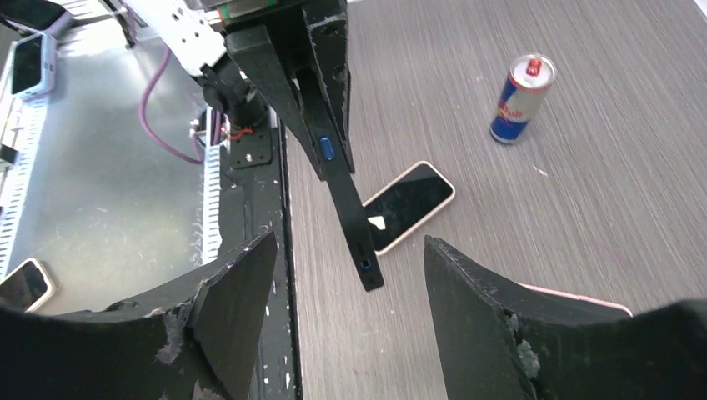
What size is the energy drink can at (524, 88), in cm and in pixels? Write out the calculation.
Real span ≈ 13.0 cm
Edges: (495, 139), (543, 56)
Span in pixels = √((543 − 495)² + (139 − 56)²) = 96 px
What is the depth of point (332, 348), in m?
0.470
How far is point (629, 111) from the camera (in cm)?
53.8
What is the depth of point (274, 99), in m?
0.211
